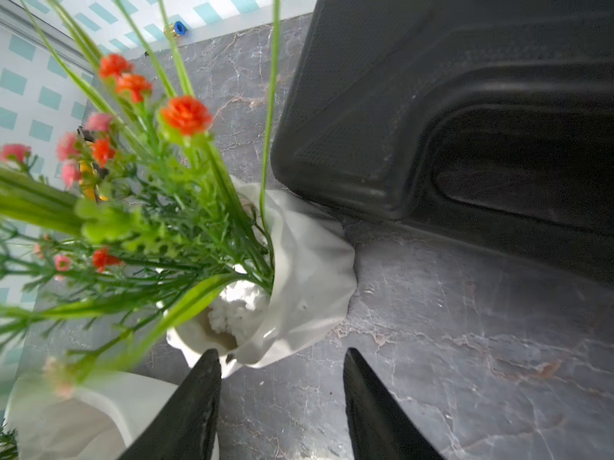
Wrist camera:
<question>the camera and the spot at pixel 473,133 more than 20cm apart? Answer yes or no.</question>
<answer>no</answer>
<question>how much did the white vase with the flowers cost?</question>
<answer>I can't tell its price from a photo.</answer>
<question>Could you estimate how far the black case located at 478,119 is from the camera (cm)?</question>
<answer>approx. 9.9cm</answer>
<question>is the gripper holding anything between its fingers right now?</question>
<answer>No, nothing.</answer>
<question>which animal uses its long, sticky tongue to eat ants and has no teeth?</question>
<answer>That's the anteater.</answer>
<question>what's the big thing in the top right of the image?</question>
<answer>A black plastic case.</answer>
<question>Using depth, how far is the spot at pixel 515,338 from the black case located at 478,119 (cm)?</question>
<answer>approx. 9.4cm</answer>
